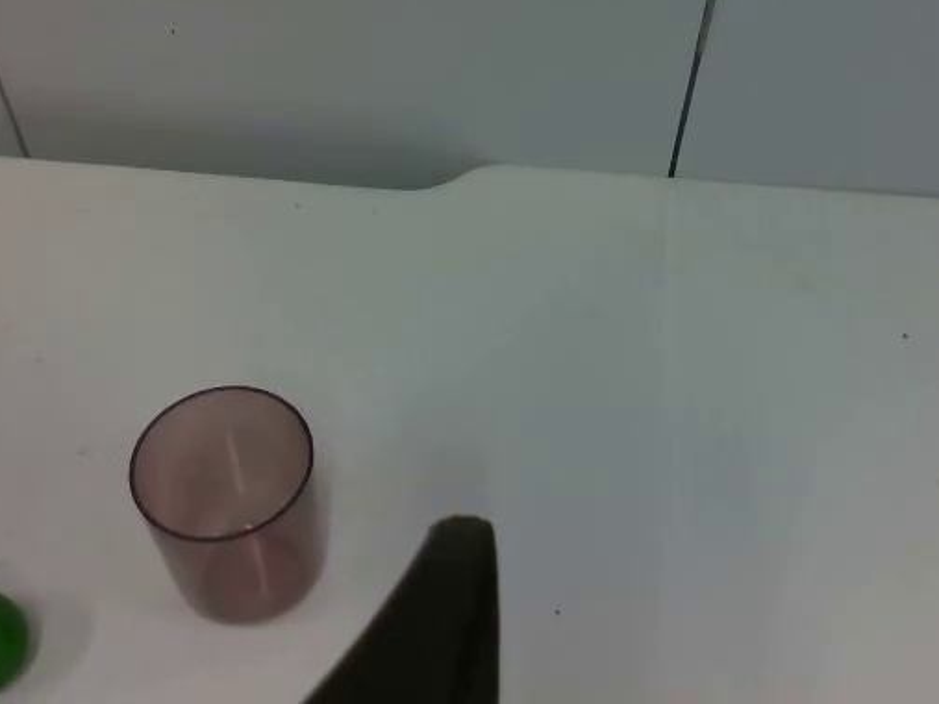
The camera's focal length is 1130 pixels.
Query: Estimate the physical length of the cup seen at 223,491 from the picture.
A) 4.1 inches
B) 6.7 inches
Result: A
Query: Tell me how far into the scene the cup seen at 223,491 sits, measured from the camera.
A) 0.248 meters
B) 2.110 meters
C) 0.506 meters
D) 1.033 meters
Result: C
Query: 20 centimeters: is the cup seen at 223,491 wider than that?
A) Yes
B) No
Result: B
